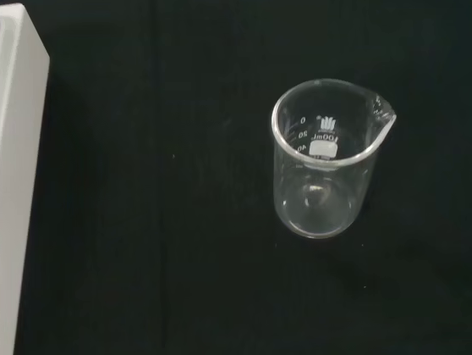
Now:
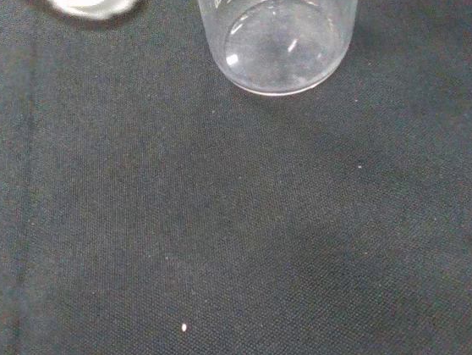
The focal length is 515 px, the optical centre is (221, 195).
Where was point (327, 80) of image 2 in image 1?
[344, 230]
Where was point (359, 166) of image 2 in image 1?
[364, 286]
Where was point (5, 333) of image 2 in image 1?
out of view
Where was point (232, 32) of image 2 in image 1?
[289, 200]
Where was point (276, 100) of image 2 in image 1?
[313, 240]
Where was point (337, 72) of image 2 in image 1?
[350, 225]
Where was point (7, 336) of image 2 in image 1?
out of view
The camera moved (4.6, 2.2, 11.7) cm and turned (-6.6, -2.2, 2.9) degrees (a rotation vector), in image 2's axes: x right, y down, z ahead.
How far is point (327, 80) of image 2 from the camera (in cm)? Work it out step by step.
Same point in image 1: (344, 230)
Lens distortion: small
Without the rotation = (344, 230) rotated by (6.6, 2.2, -2.9) degrees = (365, 164)
Parallax in y = 164 - 80 = 84 px
Pixels from centre = 164 - 195 = -31 px
Depth = (focal length * move down - pixels from centre * move ahead) / parallax = (515 * 2.2 - (-31) * 11.7) / 84 = (1133 - (-362.7)) / 84 = 1495.7 / 84 = 17.8 cm
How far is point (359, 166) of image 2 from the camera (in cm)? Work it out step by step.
Same point in image 1: (364, 286)
Lens distortion: small
Without the rotation = (364, 286) rotated by (6.6, 2.2, -2.9) degrees = (387, 219)
Parallax in y = 219 - 166 = 53 px
Pixels from centre = 219 - 195 = 24 px
Depth = (focal length * move down - pixels from centre * move ahead) / parallax = (515 * 2.2 - 24 * 11.7) / 53 = (1133 - 280.8) / 53 = 852.2 / 53 = 16.1 cm
